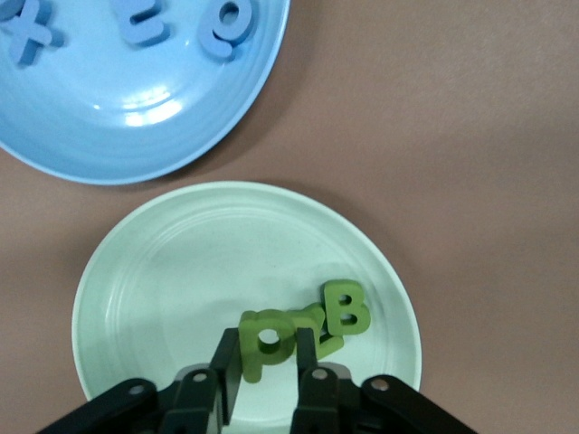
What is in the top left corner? A blue plate with blue letters
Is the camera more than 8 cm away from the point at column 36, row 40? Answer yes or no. Yes.
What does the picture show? A black gripper reaches over a pale green plate holding green letters, with a blue plate of blue letters nearby on a brown surface.
